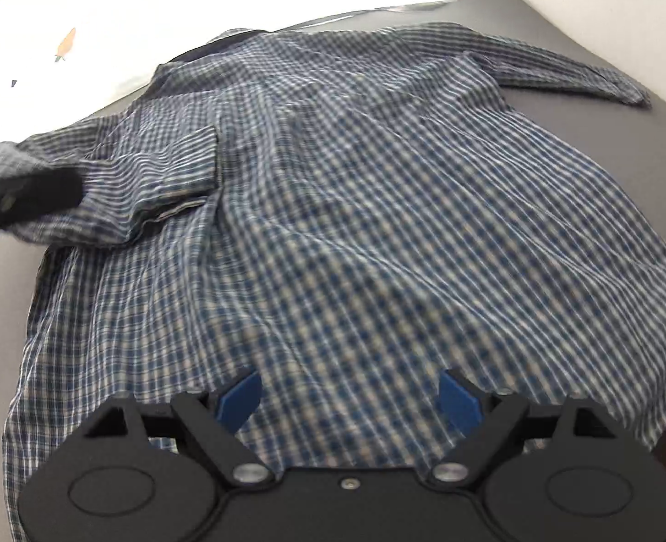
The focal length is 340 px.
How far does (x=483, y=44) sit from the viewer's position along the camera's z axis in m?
0.353

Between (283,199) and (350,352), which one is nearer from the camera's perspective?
(350,352)

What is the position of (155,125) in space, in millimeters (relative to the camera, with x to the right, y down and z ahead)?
(-206, -169, 328)

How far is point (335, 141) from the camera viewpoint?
27.4cm

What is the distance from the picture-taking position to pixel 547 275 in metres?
0.193

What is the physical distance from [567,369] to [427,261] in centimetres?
10.9

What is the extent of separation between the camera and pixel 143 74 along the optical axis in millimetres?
445

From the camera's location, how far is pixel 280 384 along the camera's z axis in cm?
16.4

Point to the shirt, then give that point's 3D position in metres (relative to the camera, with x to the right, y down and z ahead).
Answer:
(368,210), at (0.023, -0.041, 0.224)

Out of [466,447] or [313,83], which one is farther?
[313,83]

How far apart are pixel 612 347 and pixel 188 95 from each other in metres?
0.502

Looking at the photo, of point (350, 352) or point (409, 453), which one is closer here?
point (409, 453)

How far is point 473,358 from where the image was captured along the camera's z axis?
0.537ft

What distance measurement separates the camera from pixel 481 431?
2.60 inches

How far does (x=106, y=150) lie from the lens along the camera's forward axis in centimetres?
34.8

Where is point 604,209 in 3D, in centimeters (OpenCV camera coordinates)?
(22.7, -5.6, 21.7)

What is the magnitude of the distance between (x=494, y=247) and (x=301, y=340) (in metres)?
0.140

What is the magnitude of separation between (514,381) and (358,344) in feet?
0.281
